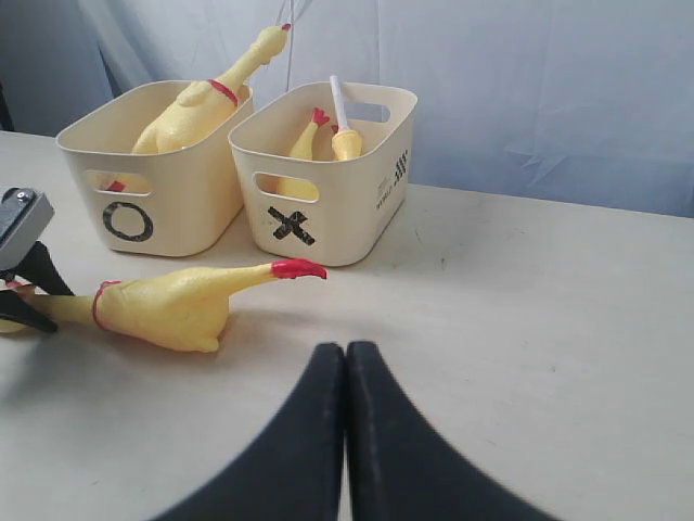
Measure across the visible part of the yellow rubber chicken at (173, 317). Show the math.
Physical size: about 7.2 cm
Endpoints: (170, 274), (176, 349)
Size in pixels = sqrt((176 - 170)^2 + (349 - 274)^2) = 75 px
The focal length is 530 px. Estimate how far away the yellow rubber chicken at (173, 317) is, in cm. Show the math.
Depth = focal length * physical size / size in pixels = 530 * 7.2 / 75 = 50.9 cm
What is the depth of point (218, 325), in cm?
51.6
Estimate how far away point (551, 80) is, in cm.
78.2
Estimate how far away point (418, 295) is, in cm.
58.7
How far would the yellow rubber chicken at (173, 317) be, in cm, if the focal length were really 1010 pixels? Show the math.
Depth = focal length * physical size / size in pixels = 1010 * 7.2 / 75 = 97.0 cm
